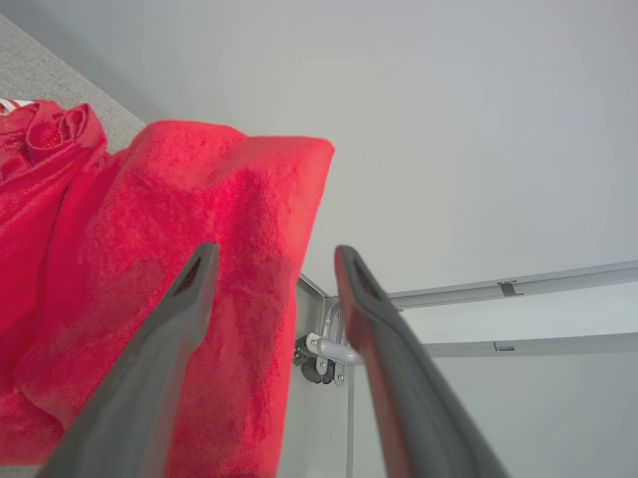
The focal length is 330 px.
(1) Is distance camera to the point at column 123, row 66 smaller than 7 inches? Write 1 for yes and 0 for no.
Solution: 0
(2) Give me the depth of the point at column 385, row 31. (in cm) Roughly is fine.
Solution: 38 centimetres
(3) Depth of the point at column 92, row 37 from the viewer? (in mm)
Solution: 394 millimetres
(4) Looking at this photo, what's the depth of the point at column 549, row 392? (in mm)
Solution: 636 millimetres
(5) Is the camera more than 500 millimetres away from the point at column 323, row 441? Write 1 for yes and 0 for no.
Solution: 1
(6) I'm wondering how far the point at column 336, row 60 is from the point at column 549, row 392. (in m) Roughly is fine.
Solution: 0.69 metres
